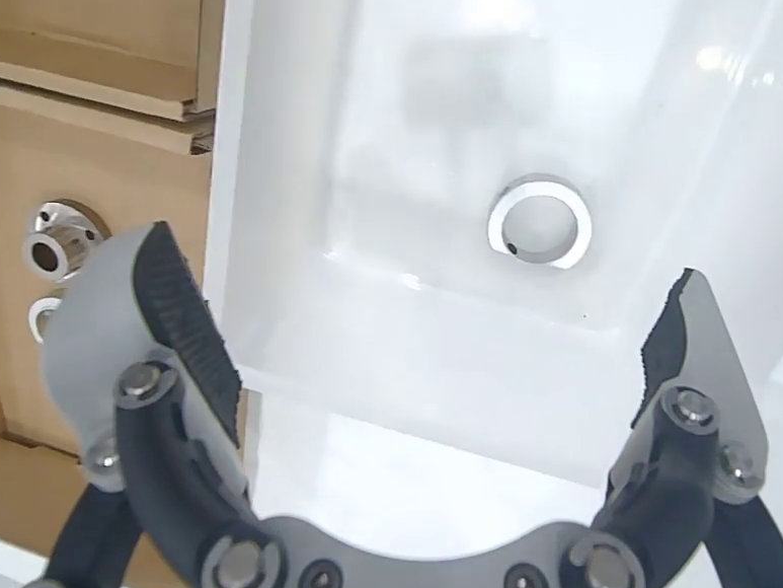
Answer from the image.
Estimate the round metal flange at <535, 186>'s real width, not how big it looks in the image.
Answer:
0.048m
